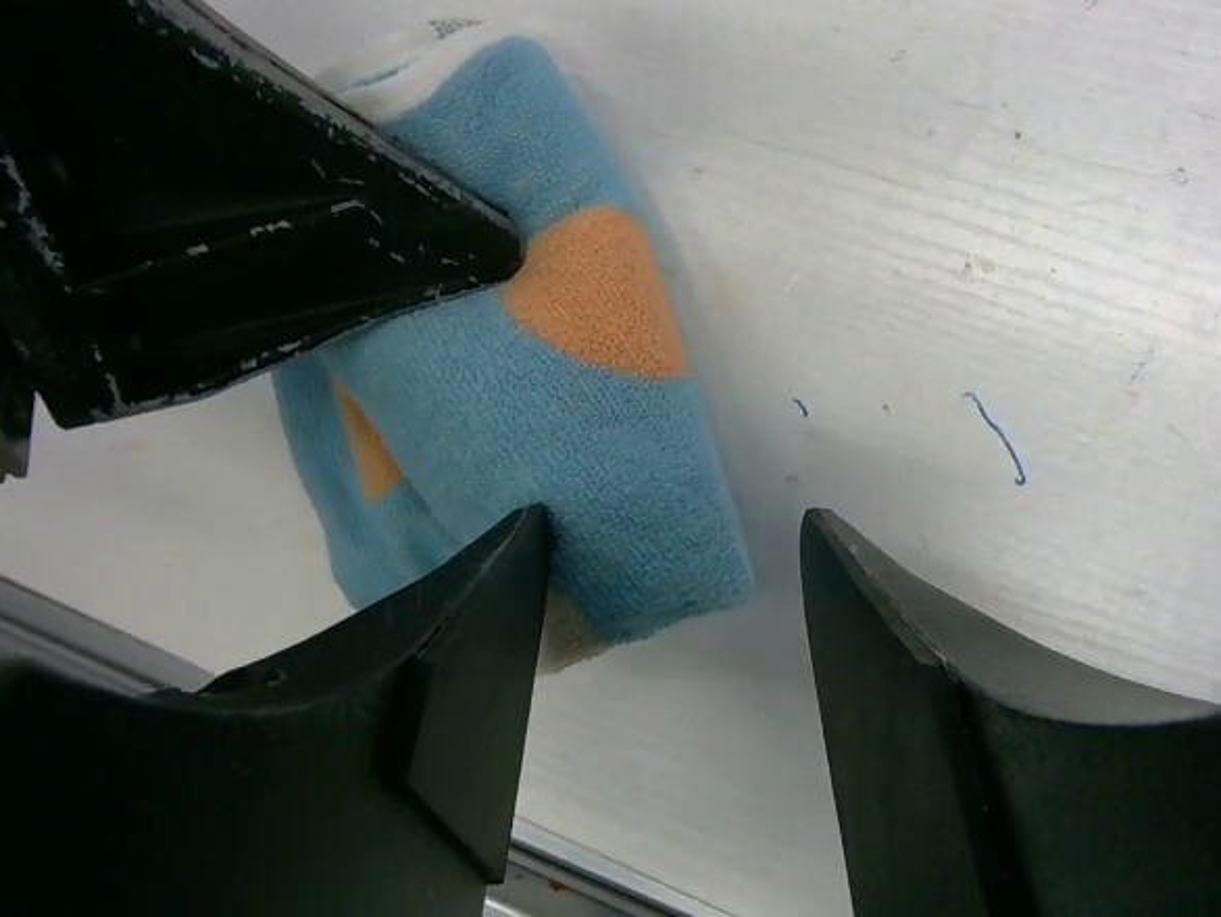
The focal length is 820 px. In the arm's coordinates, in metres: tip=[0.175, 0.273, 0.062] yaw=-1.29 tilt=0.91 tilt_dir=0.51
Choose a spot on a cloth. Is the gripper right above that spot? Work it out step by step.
Cloth: at (532, 390)
Going straight down, the gripper lands at: (685, 523)
Error right in the picture ≈ -0.030 m
Error up in the picture ≈ 0.025 m
Picture right, in the arm's axes = (cos(yaw), sin(yaw)) = (cos(-1.29), sin(-1.29)) = (0.277, -0.961)
Picture up, in the arm's axes = (-sin(yaw), cos(yaw)) = (0.961, 0.277)
Move = error right × picture right + error up × picture up = -0.030 × (0.277, -0.961) + 0.025 × (0.961, 0.277) = (0.016, 0.036) m
New position = tip + move = (0.175, 0.273) + (0.016, 0.036) = (0.191, 0.309) m
Length of the move = √(0.016² + 0.036²) = 0.039 m
Lined up (within 0.02 m)? 0.039 ≥ 0.02, so no
